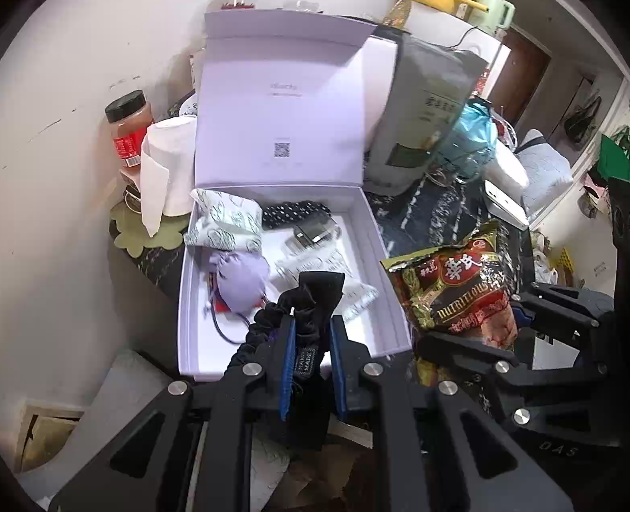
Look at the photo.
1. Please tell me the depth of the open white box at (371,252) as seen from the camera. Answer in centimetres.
~34.4 cm
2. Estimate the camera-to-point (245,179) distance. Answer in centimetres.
~32.9 cm
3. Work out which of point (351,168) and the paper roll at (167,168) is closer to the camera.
the paper roll at (167,168)
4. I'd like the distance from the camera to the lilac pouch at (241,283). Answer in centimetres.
~27.4 cm
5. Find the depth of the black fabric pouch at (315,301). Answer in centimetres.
~12.3 cm
